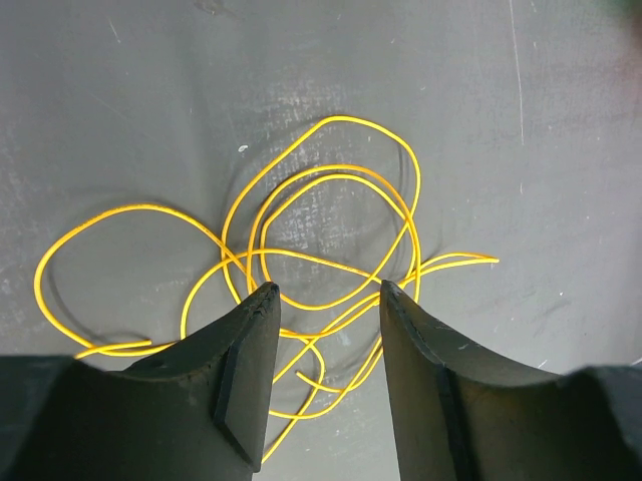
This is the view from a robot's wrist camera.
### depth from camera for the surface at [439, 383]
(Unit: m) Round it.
Close to 0.07 meters.

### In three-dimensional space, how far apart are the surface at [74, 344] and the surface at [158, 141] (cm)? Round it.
Best guess: 9 centimeters.

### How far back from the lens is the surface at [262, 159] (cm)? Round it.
17 centimeters, roughly.

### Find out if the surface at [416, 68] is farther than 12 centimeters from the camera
Yes

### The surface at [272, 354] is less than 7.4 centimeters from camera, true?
No

